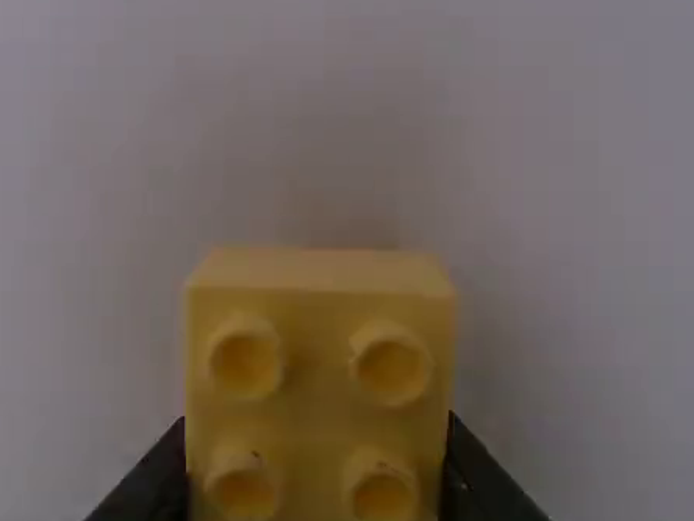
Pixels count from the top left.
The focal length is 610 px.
**Question:** Less than 0.05 metres from the camera: is that where point <11, 357> is?
**Answer:** Nope

**Question:** Less than 0.043 metres from the camera: is that where the yellow four-stud block @ <318, 421> is?
**Answer:** Nope

**Question:** Less than 0.15 metres from the camera: is that where point <505, 63> is?
**Answer:** Yep

**Question:** Less than 0.06 metres from the camera: is that where point <677, 149> is?
**Answer:** Nope

**Question:** Less than 0.21 metres from the camera: is that where point <203, 160> is?
**Answer:** Yep

**Question:** Less than 0.2 metres from the camera: is that where point <429, 99> is?
**Answer:** Yep

